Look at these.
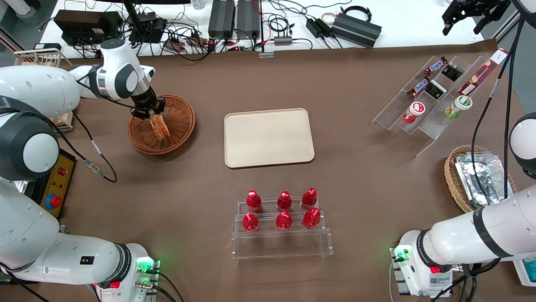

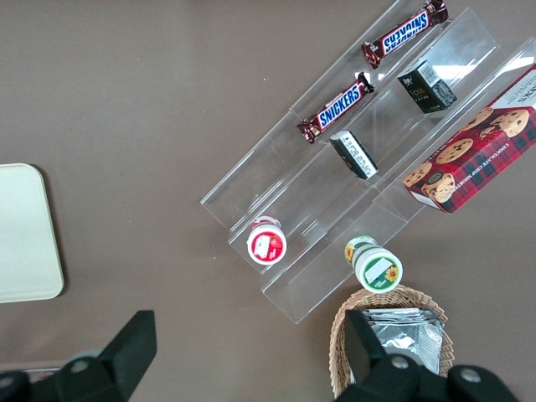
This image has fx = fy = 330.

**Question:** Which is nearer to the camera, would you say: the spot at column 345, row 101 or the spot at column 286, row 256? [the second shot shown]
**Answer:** the spot at column 345, row 101

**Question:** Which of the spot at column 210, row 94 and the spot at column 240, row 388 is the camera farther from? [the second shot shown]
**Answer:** the spot at column 240, row 388

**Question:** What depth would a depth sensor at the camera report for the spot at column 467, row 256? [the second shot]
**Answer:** 24.5 in

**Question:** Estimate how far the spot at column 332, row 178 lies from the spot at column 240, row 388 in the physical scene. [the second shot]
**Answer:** 17.6 in

